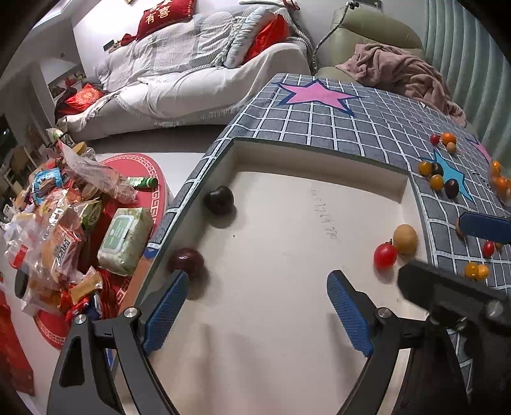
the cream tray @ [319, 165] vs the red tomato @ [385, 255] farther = the cream tray
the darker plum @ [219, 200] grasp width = 0.026 meters
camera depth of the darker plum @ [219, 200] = 0.176 meters
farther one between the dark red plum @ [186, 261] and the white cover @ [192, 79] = the white cover
